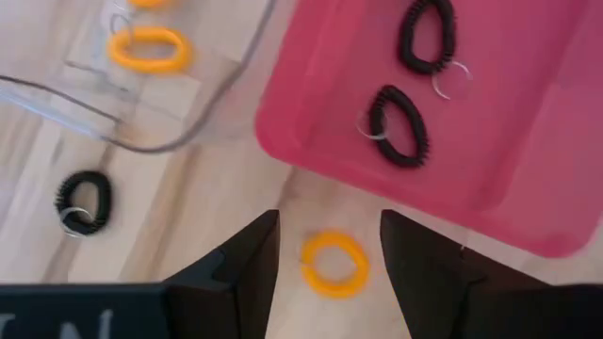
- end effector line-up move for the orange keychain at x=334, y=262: 0.01 metres right, then 0.09 metres down
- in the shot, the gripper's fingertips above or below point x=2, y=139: below
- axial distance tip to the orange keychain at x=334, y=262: 0.10 metres
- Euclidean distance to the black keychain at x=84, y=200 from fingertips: 0.24 metres
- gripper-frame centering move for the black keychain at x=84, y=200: 0.19 metres left, then 0.05 metres down
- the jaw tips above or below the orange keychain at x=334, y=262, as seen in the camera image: above
